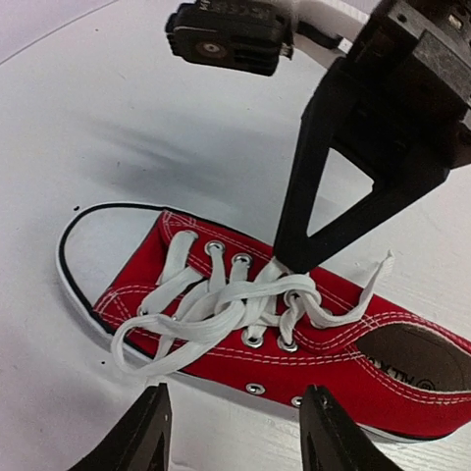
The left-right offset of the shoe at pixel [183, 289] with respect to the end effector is 26 millimetres left.
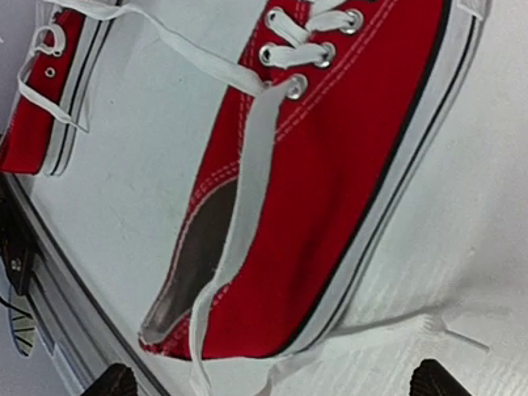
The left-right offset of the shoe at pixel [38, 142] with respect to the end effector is 218 millimetres left.
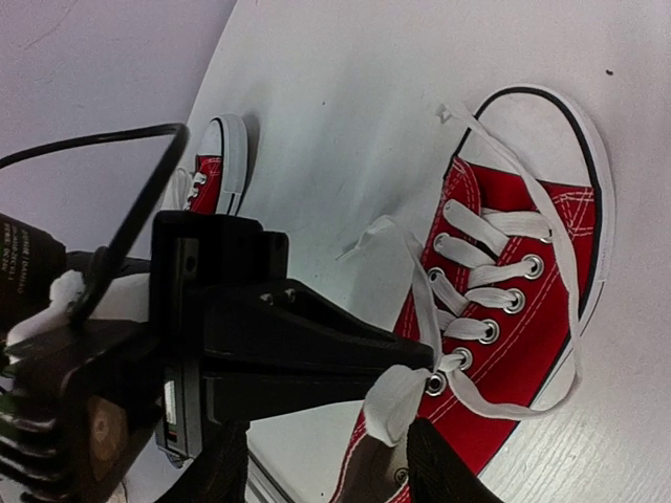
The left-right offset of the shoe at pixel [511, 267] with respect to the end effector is 71 millimetres right.
